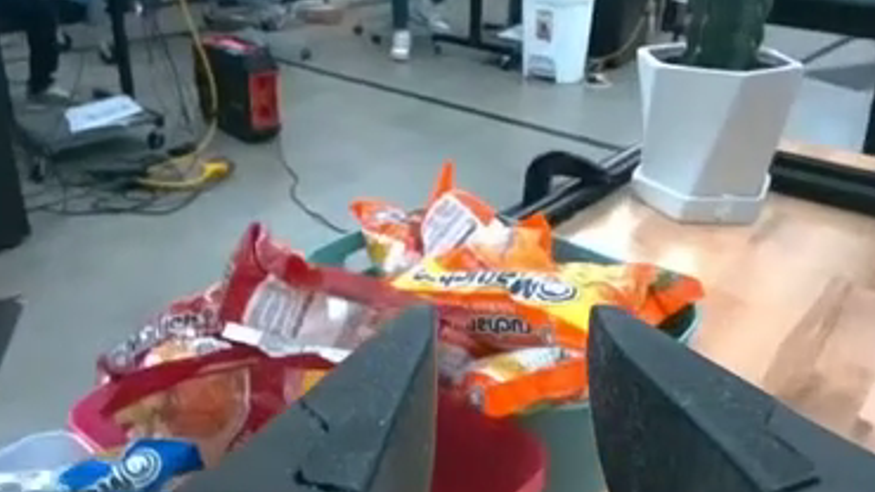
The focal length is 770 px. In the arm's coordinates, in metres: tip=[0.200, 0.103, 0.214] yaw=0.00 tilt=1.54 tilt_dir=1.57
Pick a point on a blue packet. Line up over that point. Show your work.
Blue packet: pixel (157, 460)
Going straight down, the gripper lands: below the image
Error right in the image ≈ -0.107 m
Error up in the image ≈ 0.122 m
Image right, in the arm's axes = (cos(yaw), sin(yaw)) = (cos(0.00), sin(0.00)) = (1.000, 0.000)
Image up, in the arm's axes = (-sin(yaw), cos(yaw)) = (0.000, 1.000)
Move = error right × image right + error up × image up = -0.107 × (1.000, 0.000) + 0.122 × (0.000, 1.000) = (-0.107, 0.122) m
Target = tip + move = (0.200, 0.103) + (-0.107, 0.122) = (0.093, 0.225) m
Distance to move = √((-0.107)² + 0.122²) = 0.162 m
Already lined up (within 0.02 m)? 0.162 ≥ 0.02, so no
